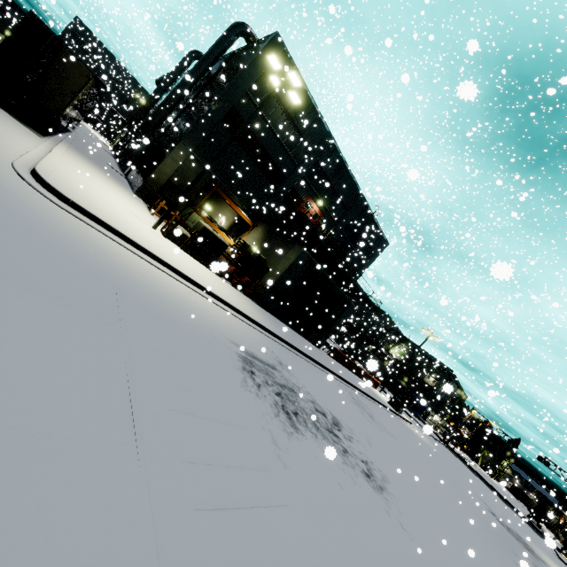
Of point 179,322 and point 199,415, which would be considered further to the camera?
point 179,322

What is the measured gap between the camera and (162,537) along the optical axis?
103 inches

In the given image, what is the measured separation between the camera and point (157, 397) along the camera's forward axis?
13.7ft

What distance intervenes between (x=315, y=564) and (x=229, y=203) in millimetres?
20669

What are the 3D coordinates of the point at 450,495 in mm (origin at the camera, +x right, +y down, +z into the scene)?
(8841, 11232, 15008)

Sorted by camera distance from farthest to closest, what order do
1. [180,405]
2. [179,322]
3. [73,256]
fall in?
[179,322]
[73,256]
[180,405]

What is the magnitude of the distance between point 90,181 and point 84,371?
11.8 meters

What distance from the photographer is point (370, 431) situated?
13.6 m

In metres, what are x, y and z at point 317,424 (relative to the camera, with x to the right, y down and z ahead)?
(1.03, 4.26, 8.55)

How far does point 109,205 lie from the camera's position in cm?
1093

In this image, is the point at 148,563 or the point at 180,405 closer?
the point at 148,563

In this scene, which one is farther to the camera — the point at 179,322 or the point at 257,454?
the point at 179,322

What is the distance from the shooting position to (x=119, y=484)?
271cm

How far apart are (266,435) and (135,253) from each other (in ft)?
22.8

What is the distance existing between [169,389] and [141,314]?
2.10 metres

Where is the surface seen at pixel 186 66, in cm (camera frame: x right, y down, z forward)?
(-1128, -2519, 3297)

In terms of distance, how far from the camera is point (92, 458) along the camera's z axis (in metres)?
2.74

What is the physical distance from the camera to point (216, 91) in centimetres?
2206

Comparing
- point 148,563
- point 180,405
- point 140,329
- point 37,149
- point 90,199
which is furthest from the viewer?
point 37,149

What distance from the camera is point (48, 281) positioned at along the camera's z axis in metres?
4.57

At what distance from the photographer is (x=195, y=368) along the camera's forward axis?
19.1 ft

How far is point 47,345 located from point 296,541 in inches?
162

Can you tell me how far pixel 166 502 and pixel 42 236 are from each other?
18.2ft
